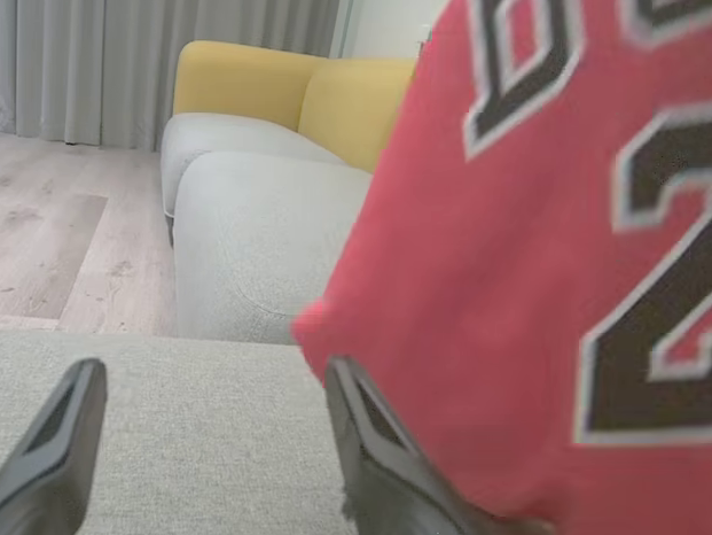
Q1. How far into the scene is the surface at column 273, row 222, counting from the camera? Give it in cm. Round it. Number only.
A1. 86

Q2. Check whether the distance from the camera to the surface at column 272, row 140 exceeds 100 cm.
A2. yes

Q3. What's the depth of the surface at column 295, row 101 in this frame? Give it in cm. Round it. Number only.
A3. 275

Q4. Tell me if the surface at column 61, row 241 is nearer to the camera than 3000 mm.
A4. yes

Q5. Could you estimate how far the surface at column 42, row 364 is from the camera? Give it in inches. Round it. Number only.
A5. 13

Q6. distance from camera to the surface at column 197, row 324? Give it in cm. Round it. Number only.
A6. 71

